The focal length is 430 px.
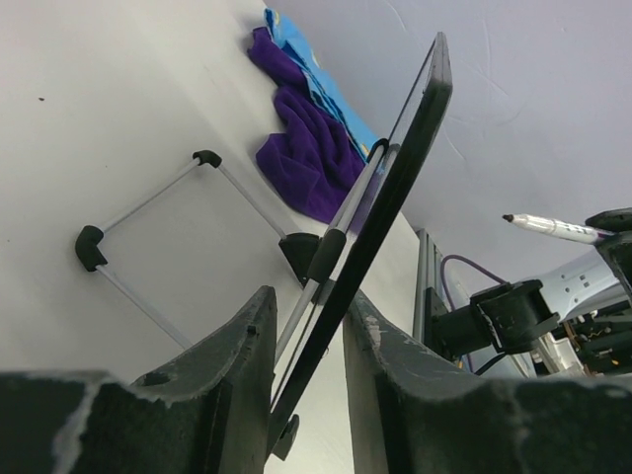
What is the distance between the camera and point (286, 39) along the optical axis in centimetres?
56.9

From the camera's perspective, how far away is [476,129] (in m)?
0.768

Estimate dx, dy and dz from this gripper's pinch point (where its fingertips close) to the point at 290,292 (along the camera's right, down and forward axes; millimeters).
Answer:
(-19, 29, 219)

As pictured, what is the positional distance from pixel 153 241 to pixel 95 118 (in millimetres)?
90

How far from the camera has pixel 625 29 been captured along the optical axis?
0.654 meters

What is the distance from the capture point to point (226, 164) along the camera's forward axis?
14.91 inches

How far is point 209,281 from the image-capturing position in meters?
0.293

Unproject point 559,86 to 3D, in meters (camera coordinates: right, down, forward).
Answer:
(0.406, -0.251, 0.709)

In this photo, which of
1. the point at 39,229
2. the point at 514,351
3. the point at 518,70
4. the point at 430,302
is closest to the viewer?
the point at 39,229

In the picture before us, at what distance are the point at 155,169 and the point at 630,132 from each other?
30.56 inches

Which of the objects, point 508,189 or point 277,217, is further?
point 508,189

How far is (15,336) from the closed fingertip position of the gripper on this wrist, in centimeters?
13.1

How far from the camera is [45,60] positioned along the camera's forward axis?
0.865 feet

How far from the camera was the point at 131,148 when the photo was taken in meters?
0.291

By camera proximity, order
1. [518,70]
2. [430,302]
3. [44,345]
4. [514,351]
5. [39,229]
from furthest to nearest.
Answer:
[518,70]
[430,302]
[514,351]
[39,229]
[44,345]

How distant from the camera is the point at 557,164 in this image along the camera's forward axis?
2.504 feet

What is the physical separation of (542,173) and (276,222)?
593mm

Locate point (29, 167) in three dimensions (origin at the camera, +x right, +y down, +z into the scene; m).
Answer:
(-0.150, -0.037, 0.221)

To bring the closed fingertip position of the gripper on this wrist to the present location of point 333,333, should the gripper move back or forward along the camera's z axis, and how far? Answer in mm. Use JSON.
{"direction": "back", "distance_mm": 34}

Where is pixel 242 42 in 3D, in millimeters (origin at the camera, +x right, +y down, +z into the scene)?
(-93, -246, 540)

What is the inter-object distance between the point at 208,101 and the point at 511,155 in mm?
588

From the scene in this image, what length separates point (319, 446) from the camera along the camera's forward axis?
1.012ft

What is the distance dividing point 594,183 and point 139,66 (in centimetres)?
76.9

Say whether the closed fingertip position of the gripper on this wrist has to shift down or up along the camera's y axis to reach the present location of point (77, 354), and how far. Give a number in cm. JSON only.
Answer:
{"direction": "down", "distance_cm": 3.6}

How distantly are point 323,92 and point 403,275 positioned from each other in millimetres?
287

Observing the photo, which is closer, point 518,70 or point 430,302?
point 430,302

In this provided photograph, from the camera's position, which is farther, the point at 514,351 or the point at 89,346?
the point at 514,351
